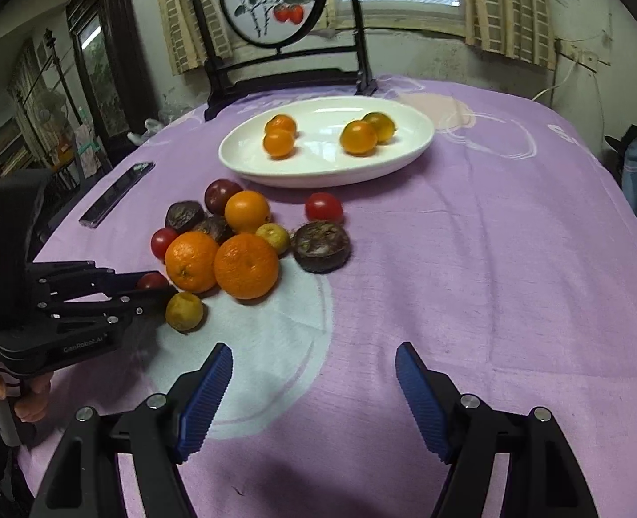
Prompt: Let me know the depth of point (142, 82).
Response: I'd say 1114 mm.

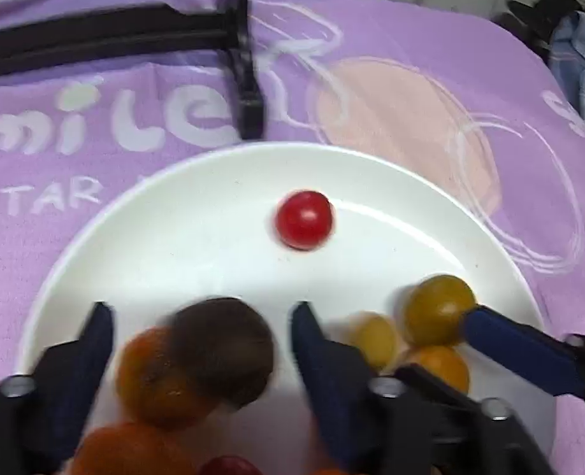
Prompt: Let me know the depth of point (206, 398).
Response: I'd say 132 mm.

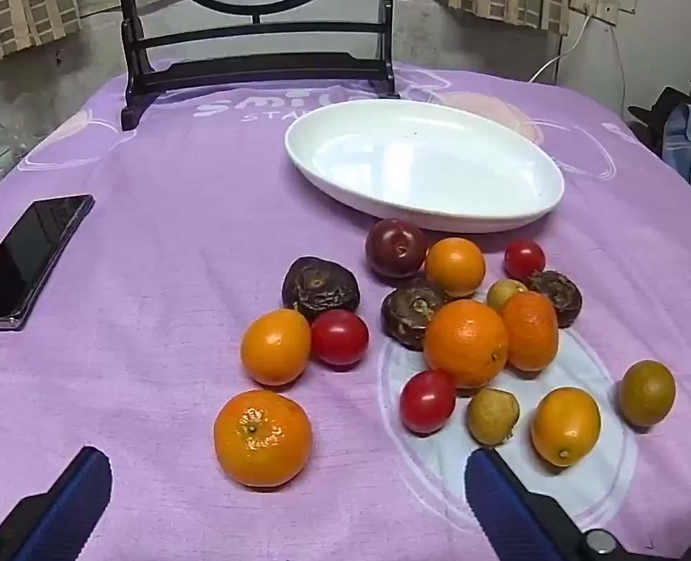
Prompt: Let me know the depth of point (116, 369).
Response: I'd say 213 mm.

